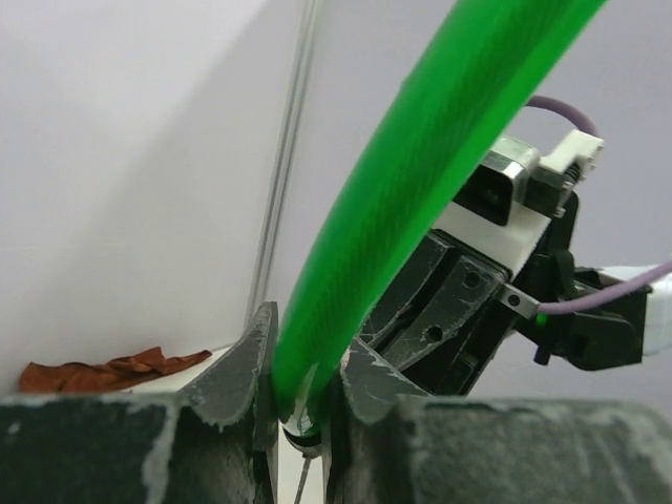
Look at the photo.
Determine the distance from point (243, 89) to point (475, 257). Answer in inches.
About 29.2 in apart.
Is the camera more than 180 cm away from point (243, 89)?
No
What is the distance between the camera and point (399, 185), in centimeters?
7.1 cm or so.
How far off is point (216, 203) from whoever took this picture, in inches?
I'd estimate 34.8 in.
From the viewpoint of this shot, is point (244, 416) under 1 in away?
No
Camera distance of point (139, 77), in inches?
26.7 in.
